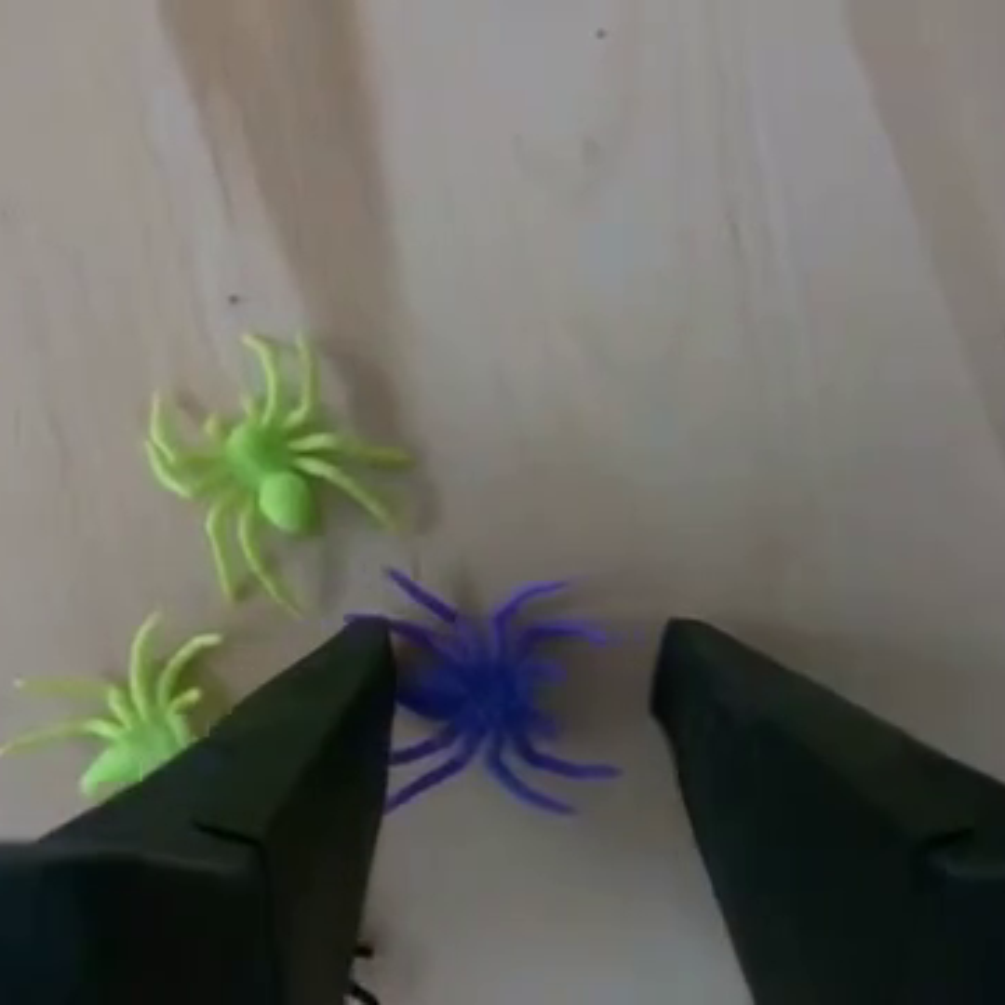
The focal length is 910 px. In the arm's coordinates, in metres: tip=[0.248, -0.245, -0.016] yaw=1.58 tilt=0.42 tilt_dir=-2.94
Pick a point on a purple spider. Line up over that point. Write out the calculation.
Purple spider: at (484, 685)
Going straight down, the gripper lands at: (544, 668)
Gap right in the image ~ -0.007 m
Gap up in the image ~ -0.001 m
Image right, in the arm's axes = (cos(yaw), sin(yaw)) = (cos(1.58), sin(1.58)) = (-0.009, 1.000)
Image up, in the arm's axes = (-sin(yaw), cos(yaw)) = (-1.000, -0.009)
Move = gap right * image right + gap up * image up = -0.007 * (-0.009, 1.000) + (-0.001) * (-1.000, -0.009) = (0.001, -0.007) m
New position = tip + move = (0.248, -0.245) + (0.001, -0.007) = (0.249, -0.252) m
Length of the move = sqrt(0.001**2 + (-0.007)**2) = 0.007 m
Lined up already (within 0.02 m)? 0.007 < 0.02, so yes
